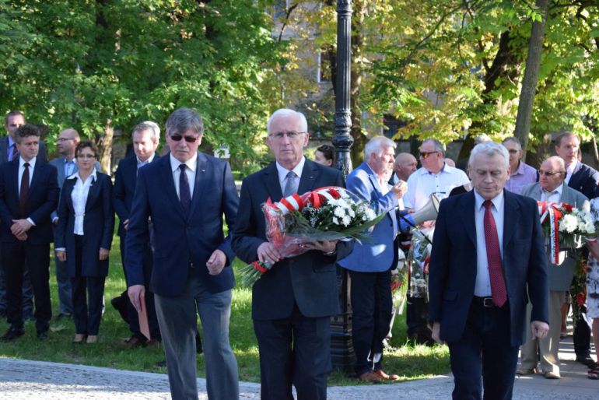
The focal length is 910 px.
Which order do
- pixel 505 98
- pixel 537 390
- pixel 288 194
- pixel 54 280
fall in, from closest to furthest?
pixel 288 194 → pixel 537 390 → pixel 54 280 → pixel 505 98

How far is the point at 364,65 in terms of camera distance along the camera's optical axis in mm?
24438

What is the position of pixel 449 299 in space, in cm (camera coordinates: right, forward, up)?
(99, 599, -65)

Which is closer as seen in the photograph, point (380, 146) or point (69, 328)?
point (380, 146)

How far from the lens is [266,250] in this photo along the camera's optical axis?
18.6ft

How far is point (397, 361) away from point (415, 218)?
1.67 metres

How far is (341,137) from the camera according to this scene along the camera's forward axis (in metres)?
9.82

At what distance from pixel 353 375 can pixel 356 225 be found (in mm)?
3807

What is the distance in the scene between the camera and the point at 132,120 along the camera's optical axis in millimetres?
18922

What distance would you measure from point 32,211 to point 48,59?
319 inches

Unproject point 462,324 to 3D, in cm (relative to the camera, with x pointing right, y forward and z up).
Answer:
(106, 588, -80)

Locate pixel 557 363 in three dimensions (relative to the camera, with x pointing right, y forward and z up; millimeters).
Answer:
(2603, 9156, -1645)

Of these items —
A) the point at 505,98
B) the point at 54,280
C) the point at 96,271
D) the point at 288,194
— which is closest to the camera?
the point at 288,194

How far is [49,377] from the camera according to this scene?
872 cm

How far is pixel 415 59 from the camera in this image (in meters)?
19.0

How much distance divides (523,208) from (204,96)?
523 inches

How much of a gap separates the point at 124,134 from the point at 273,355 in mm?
17033

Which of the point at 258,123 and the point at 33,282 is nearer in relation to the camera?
the point at 33,282

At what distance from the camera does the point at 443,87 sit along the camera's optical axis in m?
25.1

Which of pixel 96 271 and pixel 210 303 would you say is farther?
pixel 96 271

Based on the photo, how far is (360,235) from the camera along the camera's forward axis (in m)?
5.82

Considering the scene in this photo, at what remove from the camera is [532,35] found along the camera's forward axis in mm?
14656

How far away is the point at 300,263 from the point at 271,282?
0.23m
